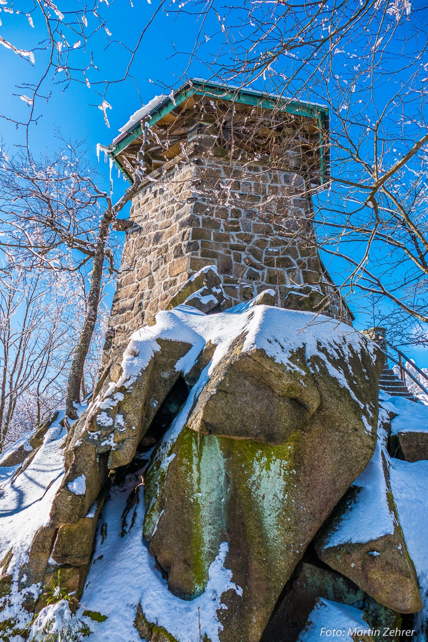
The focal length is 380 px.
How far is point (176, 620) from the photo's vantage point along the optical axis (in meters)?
1.95

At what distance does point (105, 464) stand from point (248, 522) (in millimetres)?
976

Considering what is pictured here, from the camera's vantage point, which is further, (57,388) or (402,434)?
(57,388)

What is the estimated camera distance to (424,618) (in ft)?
6.73

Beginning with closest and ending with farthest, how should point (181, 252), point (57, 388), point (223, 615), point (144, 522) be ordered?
point (223, 615)
point (144, 522)
point (181, 252)
point (57, 388)

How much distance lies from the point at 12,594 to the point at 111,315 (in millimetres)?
4275

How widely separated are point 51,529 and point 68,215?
142 inches

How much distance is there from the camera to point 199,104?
5.45 meters

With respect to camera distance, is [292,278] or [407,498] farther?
[292,278]

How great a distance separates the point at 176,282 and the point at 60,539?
3.45 metres

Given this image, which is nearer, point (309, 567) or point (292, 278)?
point (309, 567)

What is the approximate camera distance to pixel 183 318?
3305 mm

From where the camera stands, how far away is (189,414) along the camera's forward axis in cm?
243

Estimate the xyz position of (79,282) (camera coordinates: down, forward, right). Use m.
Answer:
(-0.68, 6.75, -2.38)

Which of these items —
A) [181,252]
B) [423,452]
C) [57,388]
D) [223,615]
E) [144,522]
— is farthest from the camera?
[57,388]

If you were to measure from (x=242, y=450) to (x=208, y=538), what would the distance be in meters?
0.53

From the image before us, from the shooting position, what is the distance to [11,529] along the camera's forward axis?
2463 millimetres

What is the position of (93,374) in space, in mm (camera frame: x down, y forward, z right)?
(1637, 11797, -3730)

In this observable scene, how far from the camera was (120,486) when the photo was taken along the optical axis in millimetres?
2754

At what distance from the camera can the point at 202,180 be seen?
5.11 meters

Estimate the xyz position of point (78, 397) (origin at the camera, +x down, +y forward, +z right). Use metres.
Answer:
(0.87, 4.32, -1.53)

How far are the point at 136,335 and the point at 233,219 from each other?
2.93 meters

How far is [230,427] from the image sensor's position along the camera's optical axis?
2.20 metres
